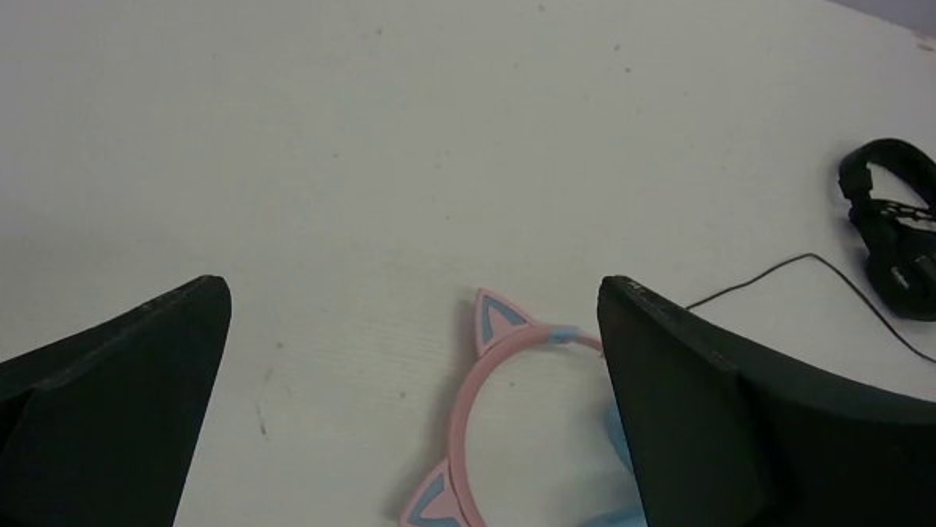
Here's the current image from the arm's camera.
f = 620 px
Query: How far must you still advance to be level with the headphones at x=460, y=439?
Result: 6.4 cm from the fingertips.
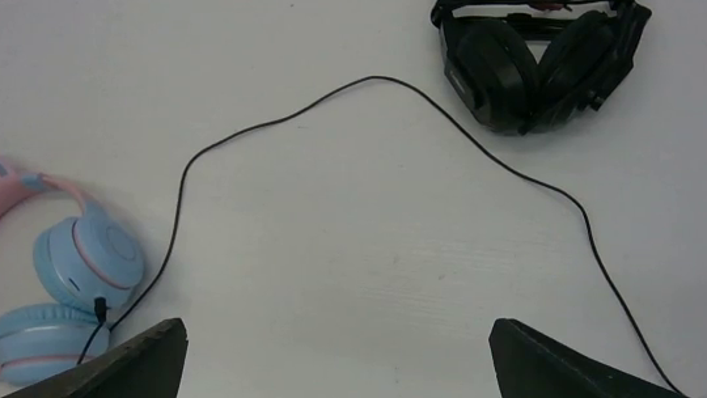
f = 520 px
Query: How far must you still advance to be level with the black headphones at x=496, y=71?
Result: 25.9 cm from the fingertips.
